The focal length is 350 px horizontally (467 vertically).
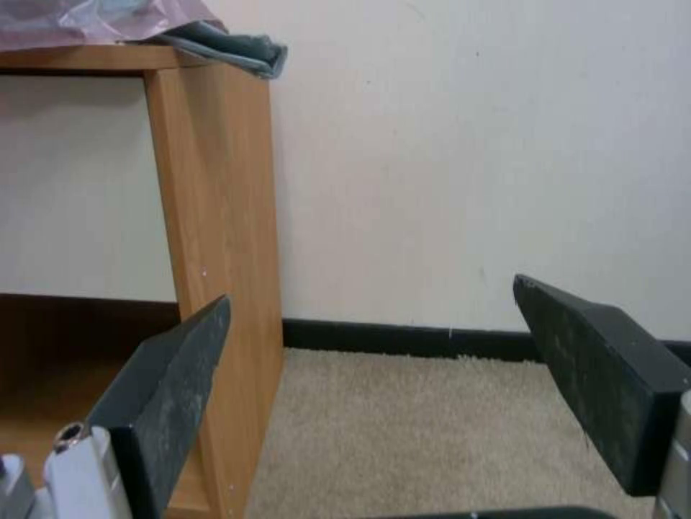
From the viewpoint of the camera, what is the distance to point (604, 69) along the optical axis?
0.577 meters

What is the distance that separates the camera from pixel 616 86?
0.583 metres

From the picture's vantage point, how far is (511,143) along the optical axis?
618mm

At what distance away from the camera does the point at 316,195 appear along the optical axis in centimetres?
65.7

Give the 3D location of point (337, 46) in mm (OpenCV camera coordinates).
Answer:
(-14, -267, 580)

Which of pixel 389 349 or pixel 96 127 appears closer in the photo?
pixel 96 127

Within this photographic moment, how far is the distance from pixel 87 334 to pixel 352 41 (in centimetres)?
62.1

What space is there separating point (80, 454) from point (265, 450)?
554 millimetres

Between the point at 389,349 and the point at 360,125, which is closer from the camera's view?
the point at 360,125

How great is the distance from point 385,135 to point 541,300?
0.539 metres

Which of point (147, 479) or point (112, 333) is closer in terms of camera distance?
point (147, 479)

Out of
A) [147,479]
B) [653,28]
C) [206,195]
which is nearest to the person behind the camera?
[147,479]

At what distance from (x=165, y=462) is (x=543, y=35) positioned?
0.678m

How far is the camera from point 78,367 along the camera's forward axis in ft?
1.921

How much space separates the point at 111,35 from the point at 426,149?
0.487 meters

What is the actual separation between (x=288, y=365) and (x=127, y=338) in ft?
0.985

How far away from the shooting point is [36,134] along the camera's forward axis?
28.8 centimetres

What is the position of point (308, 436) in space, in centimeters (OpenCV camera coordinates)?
(-6.4, 22.2, 59.7)

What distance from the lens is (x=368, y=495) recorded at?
0.522m

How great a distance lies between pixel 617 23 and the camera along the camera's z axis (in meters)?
0.556

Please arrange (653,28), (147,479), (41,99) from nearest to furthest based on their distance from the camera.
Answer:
(147,479), (41,99), (653,28)

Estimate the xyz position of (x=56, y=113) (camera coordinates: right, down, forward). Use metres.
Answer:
(-0.232, -0.089, 0.280)

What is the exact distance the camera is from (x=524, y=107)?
0.599 meters
